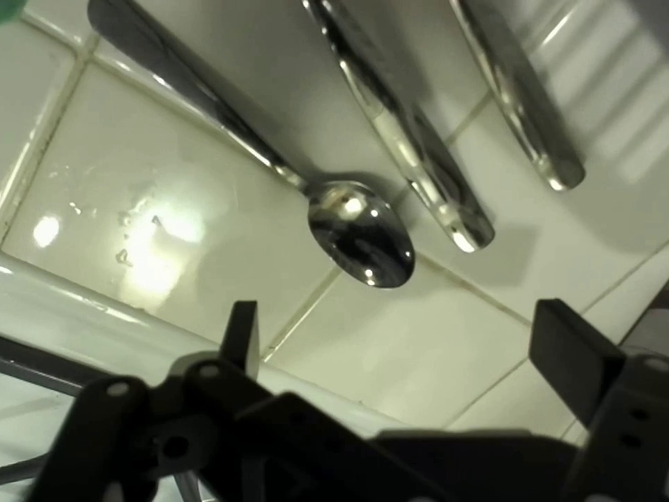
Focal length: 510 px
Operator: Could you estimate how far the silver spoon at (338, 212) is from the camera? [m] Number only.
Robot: 0.179
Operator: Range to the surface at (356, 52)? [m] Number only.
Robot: 0.156
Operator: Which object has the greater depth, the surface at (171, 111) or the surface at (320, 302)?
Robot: surface at (320, 302)
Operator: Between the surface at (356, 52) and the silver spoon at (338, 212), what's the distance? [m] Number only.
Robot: 0.052
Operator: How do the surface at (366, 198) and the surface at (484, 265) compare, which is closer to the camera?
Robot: surface at (366, 198)
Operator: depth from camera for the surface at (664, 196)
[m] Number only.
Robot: 0.213
